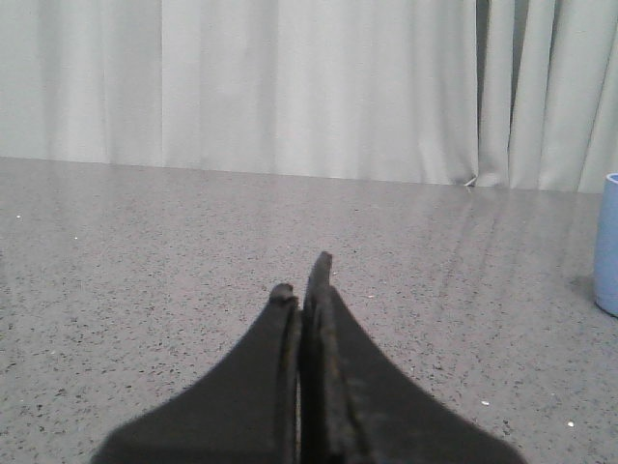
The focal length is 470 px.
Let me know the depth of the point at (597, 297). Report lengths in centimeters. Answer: 39.2 cm.
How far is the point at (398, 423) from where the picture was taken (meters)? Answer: 0.063 m.
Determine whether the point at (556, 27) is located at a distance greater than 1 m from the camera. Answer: No.
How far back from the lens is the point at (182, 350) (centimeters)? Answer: 29.8 cm.
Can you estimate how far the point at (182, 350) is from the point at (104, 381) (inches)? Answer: 1.9 in.
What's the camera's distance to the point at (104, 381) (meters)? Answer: 0.265 m.
